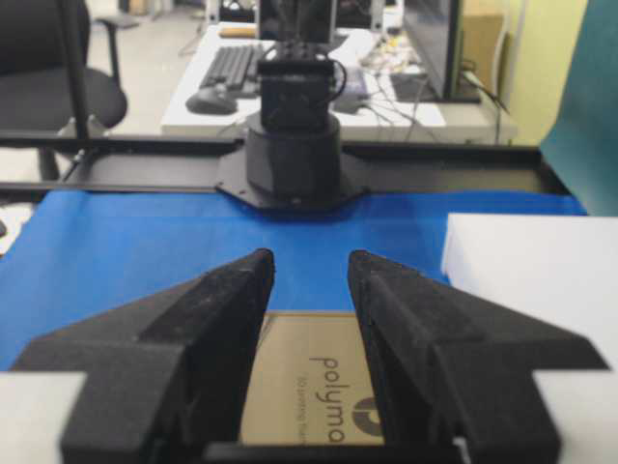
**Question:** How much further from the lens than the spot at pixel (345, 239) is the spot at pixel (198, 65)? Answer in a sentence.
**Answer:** With the spot at pixel (345, 239) set to zero depth, the spot at pixel (198, 65) sits at 0.640 m.

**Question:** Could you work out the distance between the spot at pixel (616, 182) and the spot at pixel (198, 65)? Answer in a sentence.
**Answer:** The distance of the spot at pixel (616, 182) from the spot at pixel (198, 65) is about 0.817 m.

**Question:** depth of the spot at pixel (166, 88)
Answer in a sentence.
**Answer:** In camera coordinates, the spot at pixel (166, 88) has a depth of 2.877 m.

